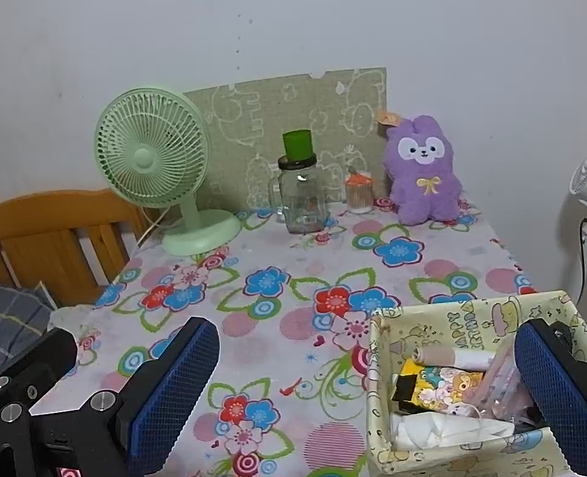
the yellow patterned box located at (448, 468)-the green printed board located at (297, 117) closer to camera - the yellow patterned box
the small orange-topped cup located at (358, 193) → the green desk fan located at (158, 171) length - 14.9 inches
measured depth of the small orange-topped cup located at (358, 193) - 28.2 inches
distance from camera to the spot at (401, 277) - 21.0 inches
deeper object, the spot at (146, 317) vs the spot at (205, 393) - the spot at (146, 317)
